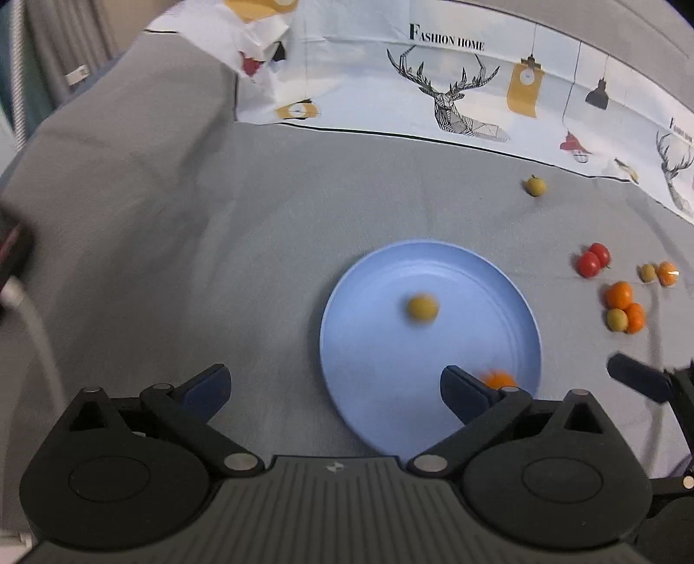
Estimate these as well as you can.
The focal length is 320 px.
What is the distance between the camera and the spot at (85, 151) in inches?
It's 6.5 in away.
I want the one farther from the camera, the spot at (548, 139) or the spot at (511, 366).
The spot at (548, 139) lies farther out.
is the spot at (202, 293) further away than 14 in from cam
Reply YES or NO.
NO
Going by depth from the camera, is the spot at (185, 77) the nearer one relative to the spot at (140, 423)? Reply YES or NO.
NO
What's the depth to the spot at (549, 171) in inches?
Looks like 15.2 in.
